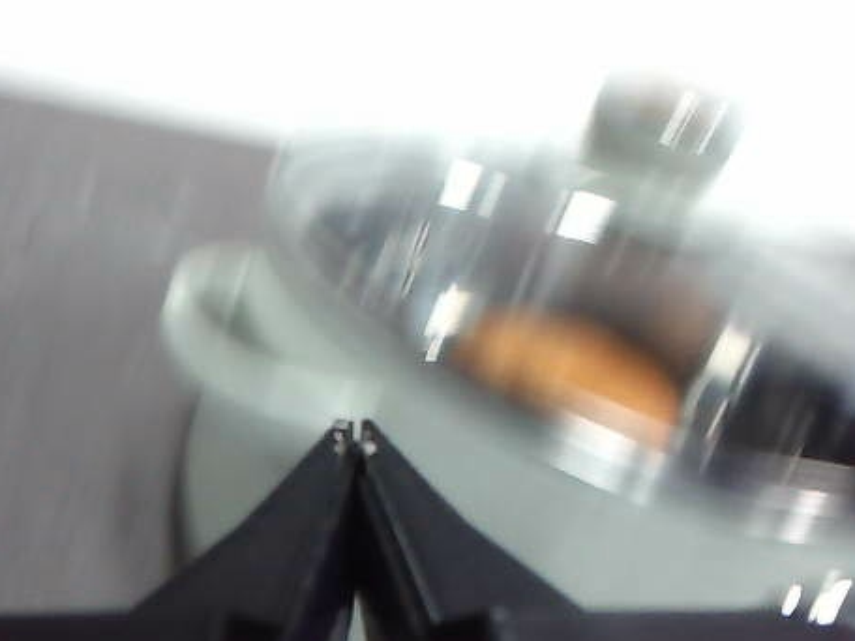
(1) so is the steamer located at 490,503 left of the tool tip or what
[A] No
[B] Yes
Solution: A
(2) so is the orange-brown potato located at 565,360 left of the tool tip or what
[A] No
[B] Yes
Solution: A
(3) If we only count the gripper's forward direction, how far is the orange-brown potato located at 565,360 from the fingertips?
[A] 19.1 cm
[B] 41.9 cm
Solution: A
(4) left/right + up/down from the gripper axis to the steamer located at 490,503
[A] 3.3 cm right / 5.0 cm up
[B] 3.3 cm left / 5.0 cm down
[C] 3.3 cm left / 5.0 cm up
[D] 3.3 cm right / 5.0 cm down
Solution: D
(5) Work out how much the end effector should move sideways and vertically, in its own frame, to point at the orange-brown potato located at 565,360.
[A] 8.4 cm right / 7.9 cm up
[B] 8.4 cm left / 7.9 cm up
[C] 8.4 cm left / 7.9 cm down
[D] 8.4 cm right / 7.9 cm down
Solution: D
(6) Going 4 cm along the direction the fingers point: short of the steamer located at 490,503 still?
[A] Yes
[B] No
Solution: A
